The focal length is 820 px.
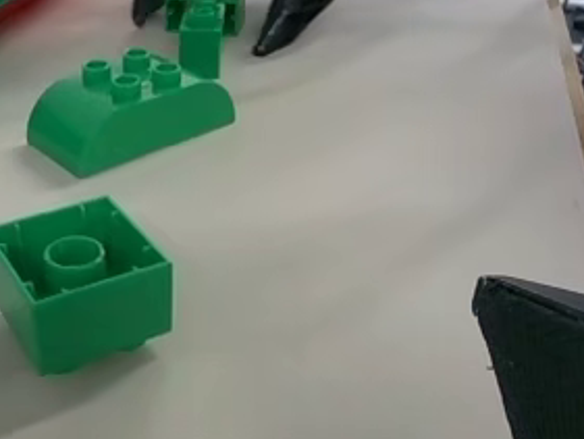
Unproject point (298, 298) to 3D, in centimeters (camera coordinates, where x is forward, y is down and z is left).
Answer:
(19.2, 1.8, -0.1)

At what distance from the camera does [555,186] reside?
0.809 feet

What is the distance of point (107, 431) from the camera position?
0.153m

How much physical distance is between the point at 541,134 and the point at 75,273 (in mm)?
170

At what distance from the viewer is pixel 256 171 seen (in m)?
0.245

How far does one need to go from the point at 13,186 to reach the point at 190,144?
0.189 feet

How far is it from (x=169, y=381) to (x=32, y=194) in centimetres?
8.7

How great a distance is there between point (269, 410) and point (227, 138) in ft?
0.388

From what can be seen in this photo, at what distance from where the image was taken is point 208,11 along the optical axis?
294mm

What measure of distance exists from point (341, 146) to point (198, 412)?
12.2 centimetres

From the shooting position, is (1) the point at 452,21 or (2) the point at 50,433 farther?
(1) the point at 452,21

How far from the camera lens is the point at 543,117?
0.937 ft

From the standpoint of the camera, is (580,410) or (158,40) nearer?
(580,410)

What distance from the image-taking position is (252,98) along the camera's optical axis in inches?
11.28

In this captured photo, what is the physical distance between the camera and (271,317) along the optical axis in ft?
0.609

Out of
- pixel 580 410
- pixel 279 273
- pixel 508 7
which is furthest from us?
pixel 508 7

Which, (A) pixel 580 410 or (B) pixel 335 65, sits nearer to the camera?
(A) pixel 580 410

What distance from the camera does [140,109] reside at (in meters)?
0.240

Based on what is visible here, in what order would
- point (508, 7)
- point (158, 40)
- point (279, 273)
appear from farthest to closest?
point (508, 7), point (158, 40), point (279, 273)

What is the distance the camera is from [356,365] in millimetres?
175

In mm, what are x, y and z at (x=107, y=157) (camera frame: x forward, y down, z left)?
(238, -19, 55)

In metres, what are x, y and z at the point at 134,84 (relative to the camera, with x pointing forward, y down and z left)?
(0.239, -0.040, 0.047)

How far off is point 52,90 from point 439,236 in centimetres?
12.2
